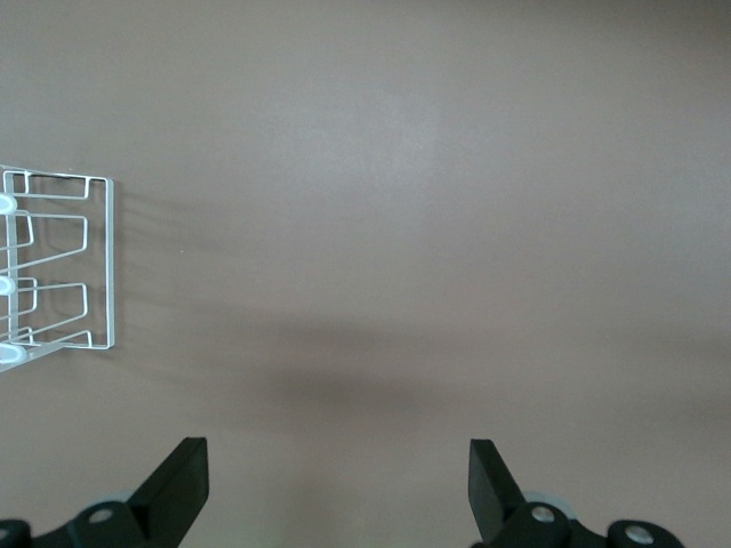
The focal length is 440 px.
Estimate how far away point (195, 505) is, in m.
0.141
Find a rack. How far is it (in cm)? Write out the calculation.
Location: (57, 273)
Edges: (57, 174), (57, 349)
Apparent size = 349 - 174 = 175 px
Physical size ≈ 22.8 cm
Distance from the camera = focal length · physical size / apparent size = 440 · 22.8 / 175 = 57.3 cm
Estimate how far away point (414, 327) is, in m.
0.593
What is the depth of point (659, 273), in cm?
58.6
